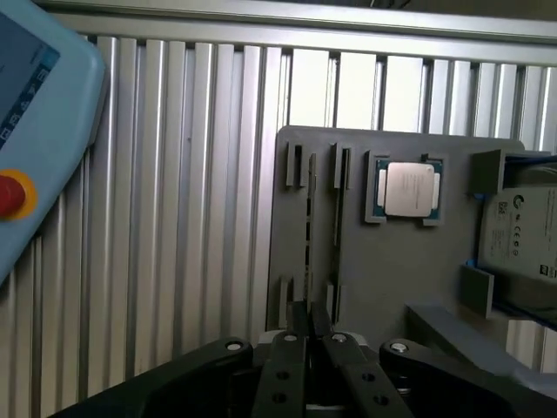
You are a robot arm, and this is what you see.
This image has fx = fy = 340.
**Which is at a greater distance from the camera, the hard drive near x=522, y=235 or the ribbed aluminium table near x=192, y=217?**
the ribbed aluminium table

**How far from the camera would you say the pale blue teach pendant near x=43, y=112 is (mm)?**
245 millimeters

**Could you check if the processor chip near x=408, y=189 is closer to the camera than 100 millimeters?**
nope

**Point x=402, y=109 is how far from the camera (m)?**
0.288 meters

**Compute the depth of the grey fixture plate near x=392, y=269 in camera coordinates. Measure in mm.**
286 millimeters

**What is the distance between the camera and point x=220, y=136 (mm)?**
287 millimeters

